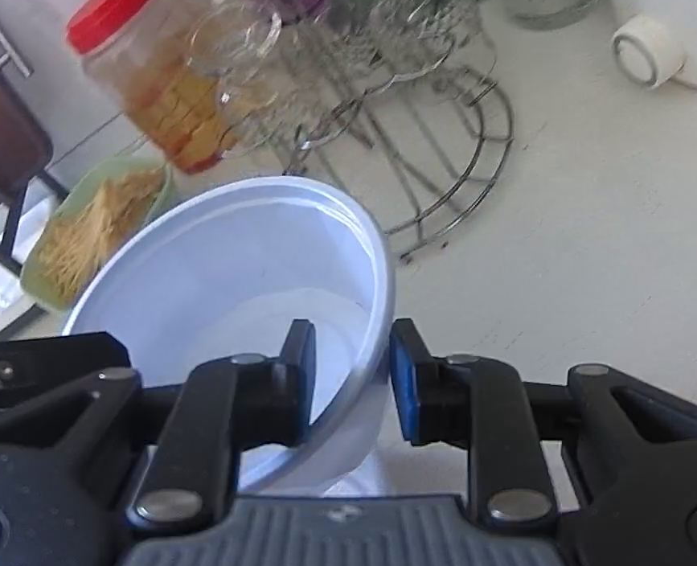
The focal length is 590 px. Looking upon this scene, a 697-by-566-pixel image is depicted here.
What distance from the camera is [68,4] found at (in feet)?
1.465

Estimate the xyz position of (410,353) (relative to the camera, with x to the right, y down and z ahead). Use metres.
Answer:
(0.012, 0.014, 0.115)

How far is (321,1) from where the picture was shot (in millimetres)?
310

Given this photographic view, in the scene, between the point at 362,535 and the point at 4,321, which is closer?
the point at 362,535

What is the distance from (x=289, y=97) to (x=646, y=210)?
0.715ft

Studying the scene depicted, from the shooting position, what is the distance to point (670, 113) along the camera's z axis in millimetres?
291

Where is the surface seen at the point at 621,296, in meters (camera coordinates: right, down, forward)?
(0.127, 0.010, 0.258)

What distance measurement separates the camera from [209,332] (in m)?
0.198

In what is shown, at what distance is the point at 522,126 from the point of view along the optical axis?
343 millimetres

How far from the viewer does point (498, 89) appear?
363 mm

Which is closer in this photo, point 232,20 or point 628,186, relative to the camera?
point 628,186

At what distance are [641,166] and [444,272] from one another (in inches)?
4.80

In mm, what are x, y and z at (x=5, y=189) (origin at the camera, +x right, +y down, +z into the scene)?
(-318, -76, 481)

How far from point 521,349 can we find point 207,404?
215 millimetres

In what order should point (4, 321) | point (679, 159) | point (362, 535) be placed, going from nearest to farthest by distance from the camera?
point (362, 535), point (679, 159), point (4, 321)

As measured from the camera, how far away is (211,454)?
0.070 m

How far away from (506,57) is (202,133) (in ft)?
0.835

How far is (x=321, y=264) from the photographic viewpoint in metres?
0.182

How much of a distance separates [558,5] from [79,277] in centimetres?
38.6

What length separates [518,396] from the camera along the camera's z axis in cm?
8.6

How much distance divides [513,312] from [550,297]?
2.0 centimetres

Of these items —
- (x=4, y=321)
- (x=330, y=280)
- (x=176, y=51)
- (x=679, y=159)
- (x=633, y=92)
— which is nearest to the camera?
(x=330, y=280)

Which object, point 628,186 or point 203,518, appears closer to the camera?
point 203,518
